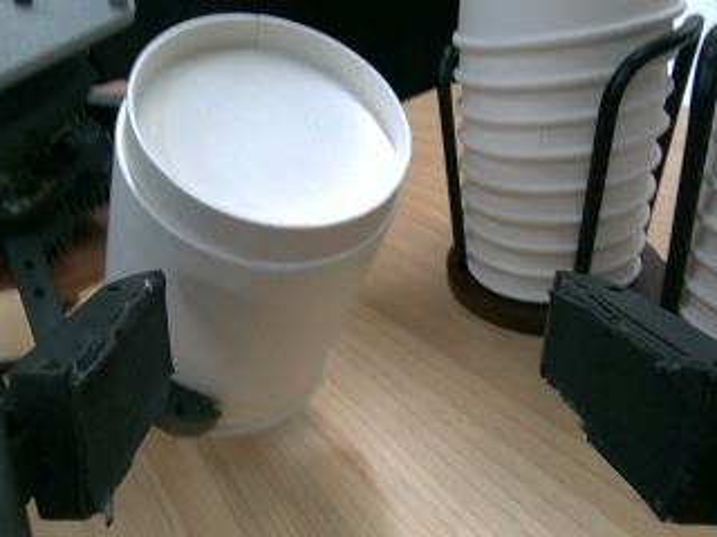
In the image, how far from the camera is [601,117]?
0.187m

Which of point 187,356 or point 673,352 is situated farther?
point 187,356

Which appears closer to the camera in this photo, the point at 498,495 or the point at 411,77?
the point at 498,495

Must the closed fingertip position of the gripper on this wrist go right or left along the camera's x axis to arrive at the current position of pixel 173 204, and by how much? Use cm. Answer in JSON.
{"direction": "left", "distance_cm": 3.8}

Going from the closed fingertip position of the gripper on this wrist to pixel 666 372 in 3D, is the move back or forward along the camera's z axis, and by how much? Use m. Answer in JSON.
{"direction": "back", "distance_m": 0.045}

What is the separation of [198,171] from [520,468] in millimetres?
163

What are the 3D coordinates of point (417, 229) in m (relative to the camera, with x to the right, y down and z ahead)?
(0.041, -0.028, 0.353)

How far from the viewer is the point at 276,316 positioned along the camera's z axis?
4.94 inches

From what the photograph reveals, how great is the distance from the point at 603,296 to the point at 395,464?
0.459 feet

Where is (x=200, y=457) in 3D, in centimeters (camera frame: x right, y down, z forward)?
(-7.2, 8.7, 21.6)

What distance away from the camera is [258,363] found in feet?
0.463

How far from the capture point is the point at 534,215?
0.224 meters

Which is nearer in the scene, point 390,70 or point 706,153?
point 706,153

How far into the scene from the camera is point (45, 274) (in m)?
0.138

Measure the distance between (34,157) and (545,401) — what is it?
0.215 metres

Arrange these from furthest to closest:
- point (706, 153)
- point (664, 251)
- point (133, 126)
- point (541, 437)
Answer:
point (664, 251) → point (541, 437) → point (706, 153) → point (133, 126)

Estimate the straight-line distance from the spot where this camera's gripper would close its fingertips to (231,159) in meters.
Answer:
0.042

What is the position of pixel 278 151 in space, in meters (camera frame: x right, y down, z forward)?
(-0.019, -0.029, 0.117)

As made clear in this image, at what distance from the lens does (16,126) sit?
4.65 inches

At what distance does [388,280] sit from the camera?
0.307 m

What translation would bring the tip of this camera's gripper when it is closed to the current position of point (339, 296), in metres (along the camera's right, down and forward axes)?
(-0.003, 0.001, 0.019)

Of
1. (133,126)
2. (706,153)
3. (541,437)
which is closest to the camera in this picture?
(133,126)

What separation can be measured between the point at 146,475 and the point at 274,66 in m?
0.186

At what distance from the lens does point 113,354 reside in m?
0.066

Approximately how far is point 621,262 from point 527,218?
52mm

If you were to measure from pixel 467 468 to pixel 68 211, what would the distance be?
17.5 cm

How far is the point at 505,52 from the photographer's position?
197 millimetres
